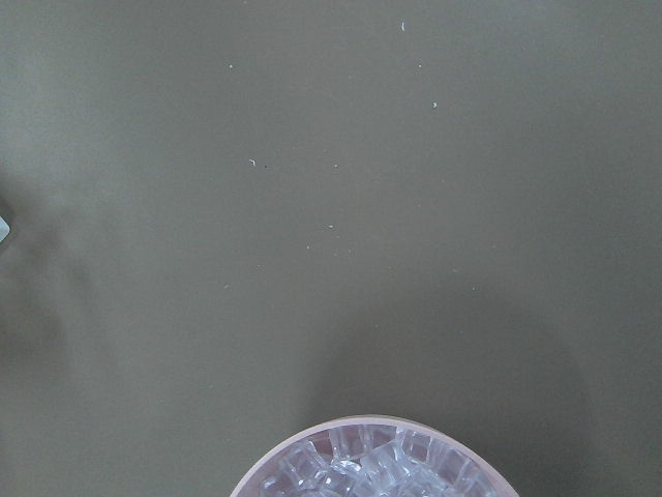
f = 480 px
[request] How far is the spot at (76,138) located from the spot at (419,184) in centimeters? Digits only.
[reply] 29.7
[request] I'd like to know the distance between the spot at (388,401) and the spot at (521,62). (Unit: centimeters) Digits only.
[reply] 28.2
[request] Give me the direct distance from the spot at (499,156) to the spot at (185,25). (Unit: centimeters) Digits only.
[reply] 28.5
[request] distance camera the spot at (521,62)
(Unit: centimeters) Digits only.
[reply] 37.6
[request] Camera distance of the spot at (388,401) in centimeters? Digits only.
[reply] 36.7
